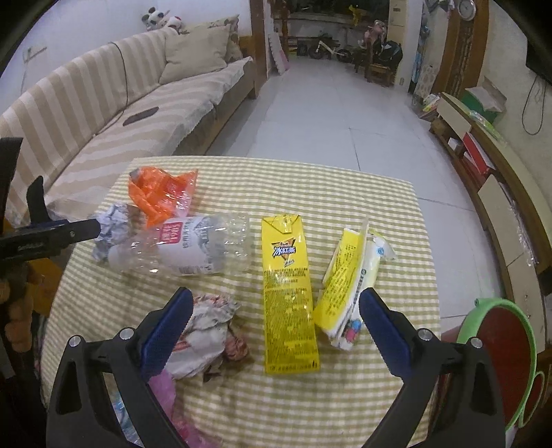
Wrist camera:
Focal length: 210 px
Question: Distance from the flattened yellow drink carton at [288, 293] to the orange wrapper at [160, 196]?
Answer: 8.1 inches

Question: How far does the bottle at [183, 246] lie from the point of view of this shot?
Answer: 6.9 inches

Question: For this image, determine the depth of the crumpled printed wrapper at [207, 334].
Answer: 5.4 inches

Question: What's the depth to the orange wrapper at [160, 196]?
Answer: 9.6 inches

